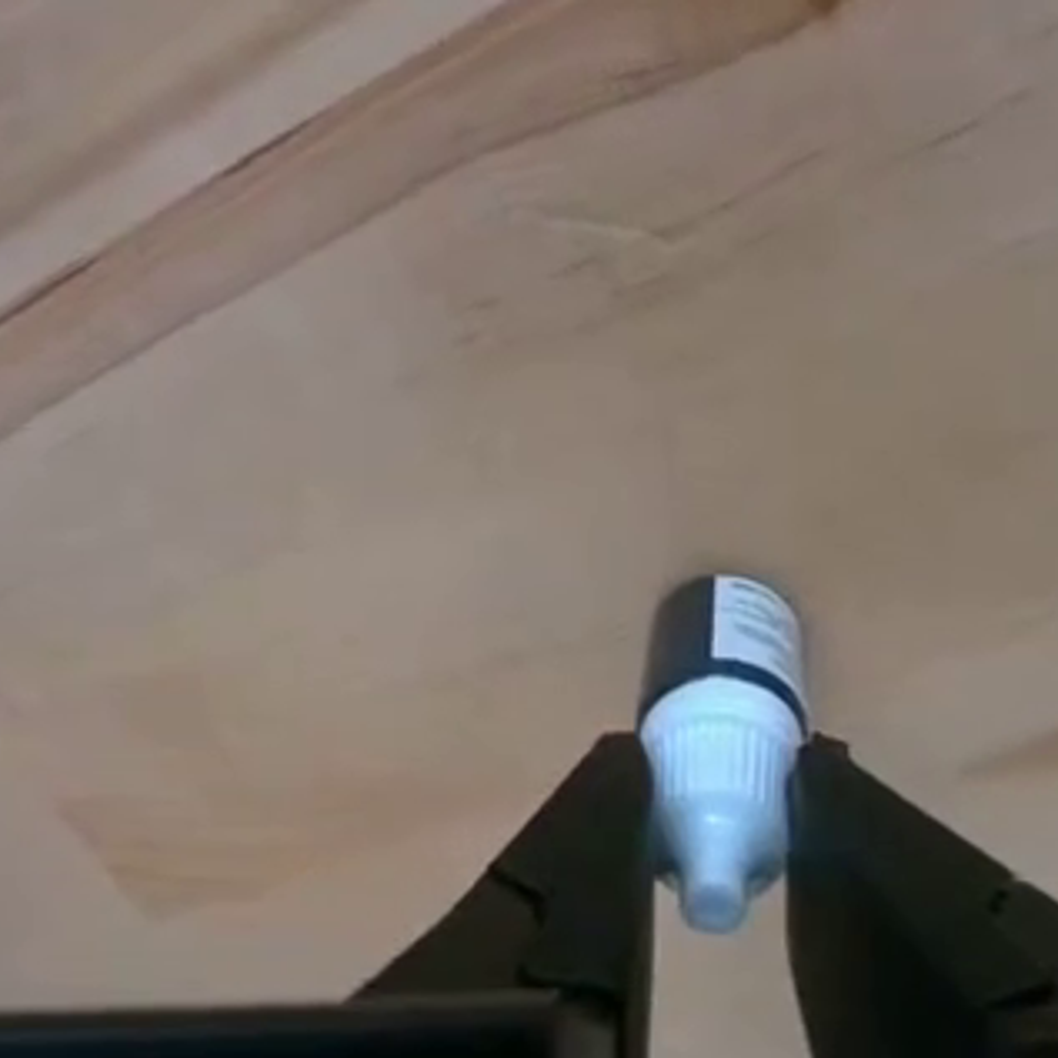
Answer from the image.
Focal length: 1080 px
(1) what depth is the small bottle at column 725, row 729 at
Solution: 102 mm
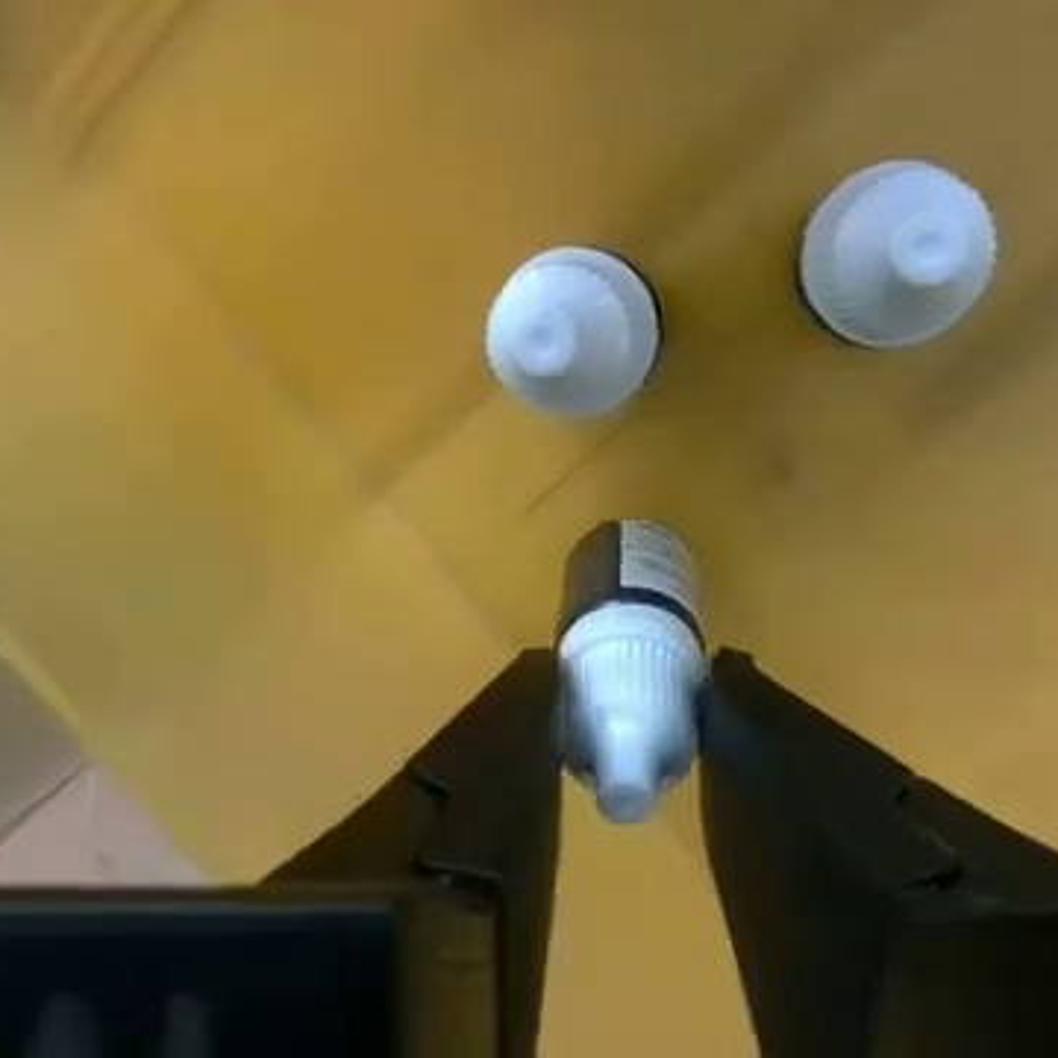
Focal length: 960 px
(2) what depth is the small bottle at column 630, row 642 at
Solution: 102 mm
